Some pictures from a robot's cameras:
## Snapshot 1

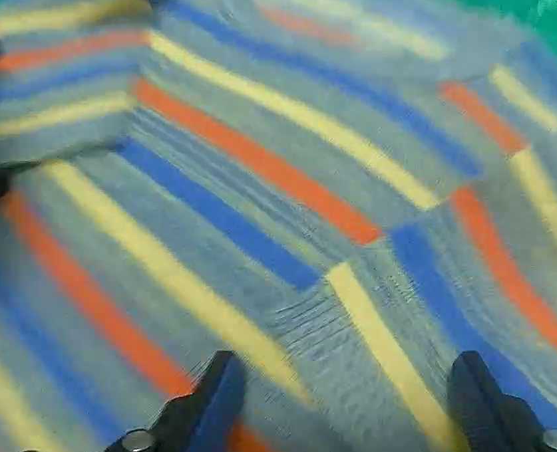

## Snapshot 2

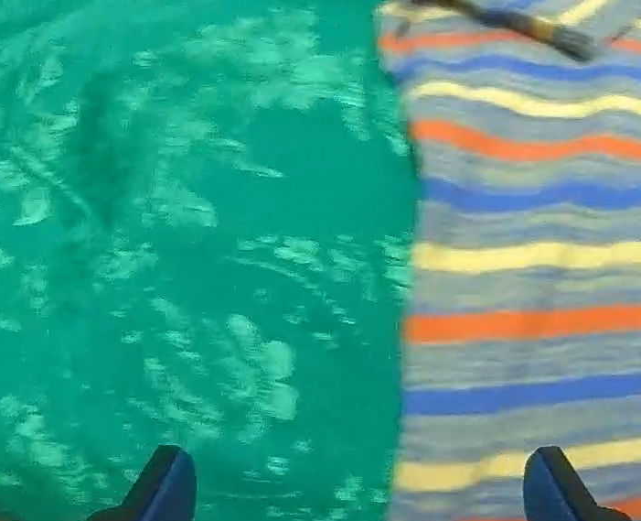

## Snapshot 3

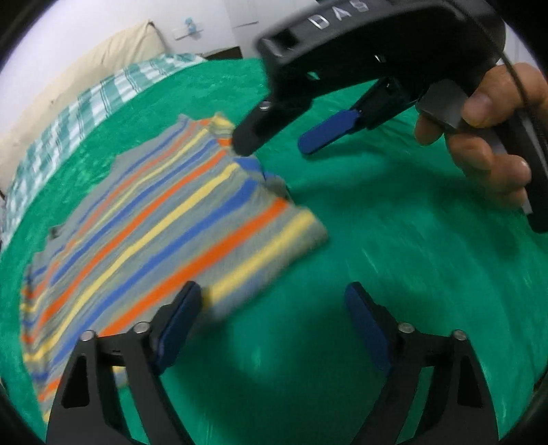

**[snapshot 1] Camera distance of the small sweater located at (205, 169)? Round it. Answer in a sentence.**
Relative to the camera, the small sweater located at (205, 169) sits at a depth of 15 cm.

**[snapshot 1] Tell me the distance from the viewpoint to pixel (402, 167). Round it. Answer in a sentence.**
From the look of it, pixel (402, 167) is 15 cm from the camera.

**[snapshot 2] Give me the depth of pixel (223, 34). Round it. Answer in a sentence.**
The camera's distance to pixel (223, 34) comes out to 30 cm.

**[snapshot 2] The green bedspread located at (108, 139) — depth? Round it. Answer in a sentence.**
The photo places the green bedspread located at (108, 139) at a depth of 28 cm.

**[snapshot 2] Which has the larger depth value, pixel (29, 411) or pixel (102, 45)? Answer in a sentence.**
Between pixel (102, 45) and pixel (29, 411), the one that lies farther from the camera is pixel (102, 45).

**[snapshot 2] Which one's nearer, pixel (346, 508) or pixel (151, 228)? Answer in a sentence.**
When pixel (346, 508) and pixel (151, 228) are compared by distance to the camera, the closer is pixel (346, 508).

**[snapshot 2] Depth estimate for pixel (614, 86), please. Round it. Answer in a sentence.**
The distance from the camera to pixel (614, 86) is 25 cm.

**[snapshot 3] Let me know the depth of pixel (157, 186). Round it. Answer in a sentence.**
The z-distance from the camera to pixel (157, 186) is 19 cm.

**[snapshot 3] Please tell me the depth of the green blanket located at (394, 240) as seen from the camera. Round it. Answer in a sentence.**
The camera is separated from the green blanket located at (394, 240) by 13 cm.

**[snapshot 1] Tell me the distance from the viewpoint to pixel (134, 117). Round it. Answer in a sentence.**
Pixel (134, 117) lies at roughly 17 cm from the camera.

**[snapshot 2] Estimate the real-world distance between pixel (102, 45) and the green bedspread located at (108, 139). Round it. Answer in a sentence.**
The estimated distance from the green bedspread located at (108, 139) to pixel (102, 45) is 8 cm.

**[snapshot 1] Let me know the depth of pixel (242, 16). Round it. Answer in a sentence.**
Looking through the camera, pixel (242, 16) is about 19 cm away.

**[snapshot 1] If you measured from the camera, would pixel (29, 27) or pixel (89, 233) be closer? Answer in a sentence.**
Of pixel (29, 27) and pixel (89, 233), the shallower in depth is pixel (89, 233).

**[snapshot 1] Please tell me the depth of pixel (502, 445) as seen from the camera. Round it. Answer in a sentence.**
Pixel (502, 445) has a depth from the camera of 7 cm.

